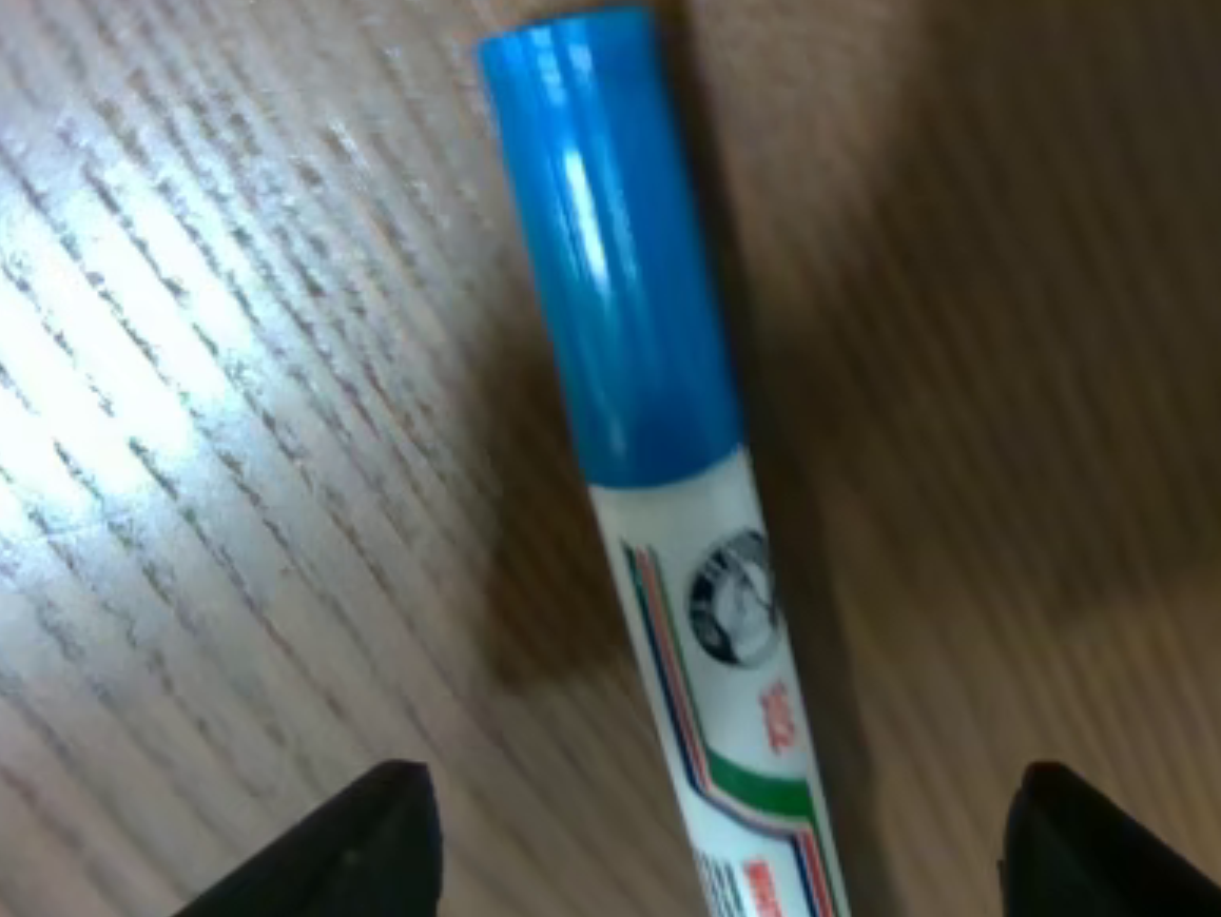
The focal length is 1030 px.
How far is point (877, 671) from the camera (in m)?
0.117
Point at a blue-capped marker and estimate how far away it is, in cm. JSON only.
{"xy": [574, 71], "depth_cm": 7.9}
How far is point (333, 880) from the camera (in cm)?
7.3
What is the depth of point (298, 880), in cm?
7.0
